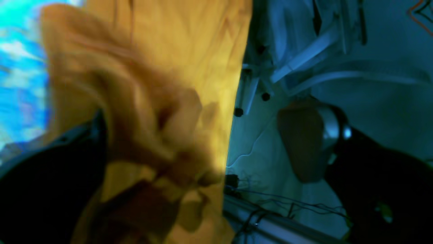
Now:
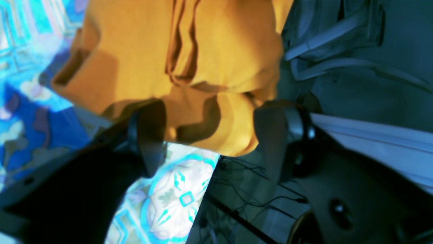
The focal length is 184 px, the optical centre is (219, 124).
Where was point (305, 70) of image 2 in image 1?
[295, 87]
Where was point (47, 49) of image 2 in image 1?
out of view
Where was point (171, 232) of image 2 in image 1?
out of view
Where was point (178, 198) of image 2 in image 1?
out of view
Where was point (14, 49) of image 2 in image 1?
out of view
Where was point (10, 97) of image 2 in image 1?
out of view
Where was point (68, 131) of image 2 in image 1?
out of view
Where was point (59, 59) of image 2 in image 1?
out of view
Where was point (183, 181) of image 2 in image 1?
out of view
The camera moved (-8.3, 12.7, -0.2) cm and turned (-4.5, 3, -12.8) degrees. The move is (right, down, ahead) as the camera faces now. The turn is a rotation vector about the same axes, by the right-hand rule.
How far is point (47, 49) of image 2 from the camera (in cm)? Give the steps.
Match in image 1: out of view, so can't triangulate
Depth by eye ≈ 9.1 cm
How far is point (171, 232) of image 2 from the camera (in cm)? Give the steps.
Match in image 1: out of view, so can't triangulate
Depth by eye ≈ 16.6 cm
